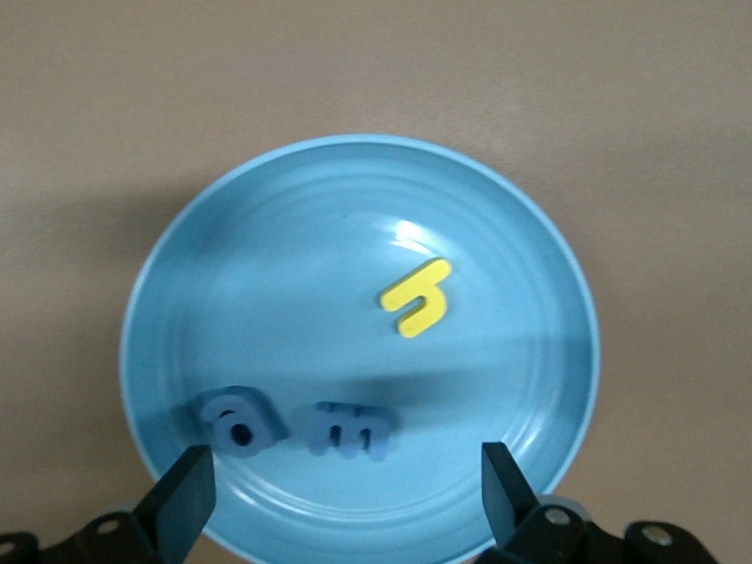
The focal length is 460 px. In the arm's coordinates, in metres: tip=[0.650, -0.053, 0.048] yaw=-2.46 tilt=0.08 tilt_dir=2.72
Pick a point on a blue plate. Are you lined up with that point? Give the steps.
Blue plate: at (294, 246)
Going straight down, the gripper lands at: (350, 393)
Gap right in the image ~ -0.023 m
Gap up in the image ~ 0.069 m
Image right, in the arm's axes = (cos(yaw), sin(yaw)) = (cos(-2.46), sin(-2.46)) = (-0.777, -0.630)
Image up, in the arm's axes = (-sin(yaw), cos(yaw)) = (0.630, -0.777)
Move = gap right * image right + gap up * image up = -0.023 * (-0.777, -0.630) + 0.069 * (0.630, -0.777) = (0.061, -0.039) m
New position = tip + move = (0.650, -0.053) + (0.061, -0.039) = (0.711, -0.092) m
Length of the move = sqrt(0.061**2 + (-0.039)**2) = 0.072 m
Lined up (within 0.02 m)? 0.072 >= 0.02, so no
